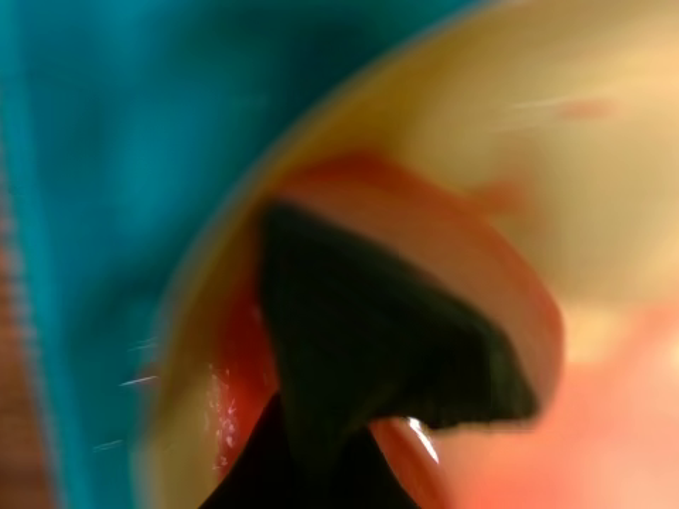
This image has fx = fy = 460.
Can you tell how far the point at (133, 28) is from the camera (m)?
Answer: The camera is 0.079 meters from the point at (133, 28).
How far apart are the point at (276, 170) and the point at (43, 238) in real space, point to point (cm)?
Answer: Straight line: 5.3 centimeters.
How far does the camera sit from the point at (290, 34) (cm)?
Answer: 8.0 centimeters or so.
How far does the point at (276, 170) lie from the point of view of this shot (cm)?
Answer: The point at (276, 170) sits about 8.7 centimeters away.
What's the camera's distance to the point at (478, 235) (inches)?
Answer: Approximately 3.5 inches.
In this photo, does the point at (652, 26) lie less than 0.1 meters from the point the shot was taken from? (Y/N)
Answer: Y
